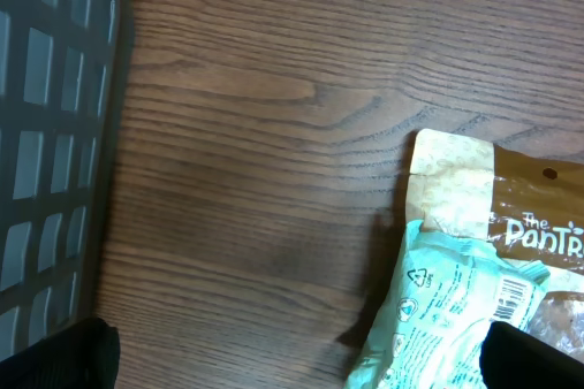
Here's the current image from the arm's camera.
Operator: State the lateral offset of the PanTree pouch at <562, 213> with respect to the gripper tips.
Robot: 14.4 centimetres right
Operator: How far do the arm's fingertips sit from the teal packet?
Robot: ~11.8 centimetres
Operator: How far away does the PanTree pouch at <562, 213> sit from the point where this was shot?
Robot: ~19.5 centimetres
